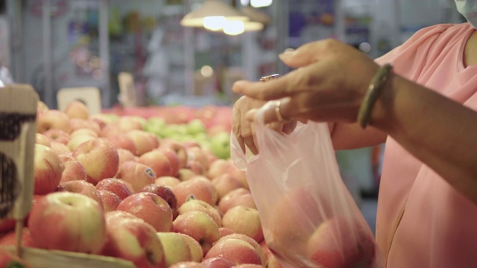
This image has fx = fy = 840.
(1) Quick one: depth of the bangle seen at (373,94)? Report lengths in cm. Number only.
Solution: 85
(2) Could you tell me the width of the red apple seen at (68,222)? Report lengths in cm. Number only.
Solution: 8
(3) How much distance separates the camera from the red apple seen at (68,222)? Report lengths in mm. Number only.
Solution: 822
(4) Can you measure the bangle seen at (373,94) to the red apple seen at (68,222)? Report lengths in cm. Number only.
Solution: 33
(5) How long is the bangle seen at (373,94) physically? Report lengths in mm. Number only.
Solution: 68
